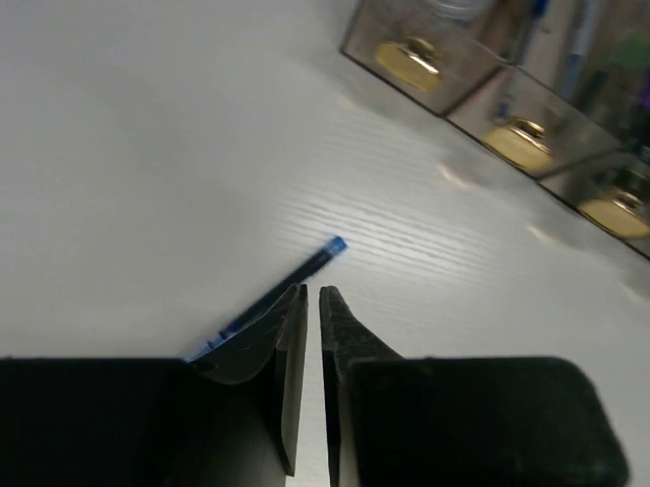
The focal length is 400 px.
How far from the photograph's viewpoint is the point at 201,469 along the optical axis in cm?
4.7

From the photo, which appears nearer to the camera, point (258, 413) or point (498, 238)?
point (258, 413)

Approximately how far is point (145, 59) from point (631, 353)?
36.6 cm

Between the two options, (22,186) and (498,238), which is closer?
(22,186)

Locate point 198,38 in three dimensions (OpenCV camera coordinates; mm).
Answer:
(-76, -124, 231)

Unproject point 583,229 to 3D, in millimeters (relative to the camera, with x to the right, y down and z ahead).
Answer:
(180, -14, 278)

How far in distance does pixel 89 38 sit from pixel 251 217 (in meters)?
0.133

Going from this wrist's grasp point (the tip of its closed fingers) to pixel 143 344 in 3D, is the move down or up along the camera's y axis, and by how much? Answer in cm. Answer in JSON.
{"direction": "down", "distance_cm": 3.3}

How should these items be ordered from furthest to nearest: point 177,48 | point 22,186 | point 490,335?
point 490,335 → point 177,48 → point 22,186

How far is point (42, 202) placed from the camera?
202 mm

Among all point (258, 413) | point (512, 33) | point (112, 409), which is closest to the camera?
point (112, 409)

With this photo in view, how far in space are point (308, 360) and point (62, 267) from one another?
137 mm

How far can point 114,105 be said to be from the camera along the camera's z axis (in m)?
0.216

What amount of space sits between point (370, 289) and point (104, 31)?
20.9 centimetres

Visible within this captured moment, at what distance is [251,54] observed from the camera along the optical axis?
0.237 metres

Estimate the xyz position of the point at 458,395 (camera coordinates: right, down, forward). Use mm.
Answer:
(11, 12, 32)

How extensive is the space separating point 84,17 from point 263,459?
0.832 feet

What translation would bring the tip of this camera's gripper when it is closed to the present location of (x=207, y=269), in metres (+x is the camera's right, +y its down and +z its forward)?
(-0.060, -0.005, 0.067)

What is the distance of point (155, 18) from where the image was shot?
226 mm

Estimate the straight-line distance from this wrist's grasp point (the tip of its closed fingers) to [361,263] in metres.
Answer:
0.092

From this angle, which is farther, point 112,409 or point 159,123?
point 159,123

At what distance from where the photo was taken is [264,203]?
22.8 centimetres

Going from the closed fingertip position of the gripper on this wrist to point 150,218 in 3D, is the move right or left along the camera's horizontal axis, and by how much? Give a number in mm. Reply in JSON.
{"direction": "left", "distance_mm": 90}

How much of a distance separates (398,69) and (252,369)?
21.0cm

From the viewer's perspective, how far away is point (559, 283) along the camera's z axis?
0.878 feet

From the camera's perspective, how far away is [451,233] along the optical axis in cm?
25.3

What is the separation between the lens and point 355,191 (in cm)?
24.2
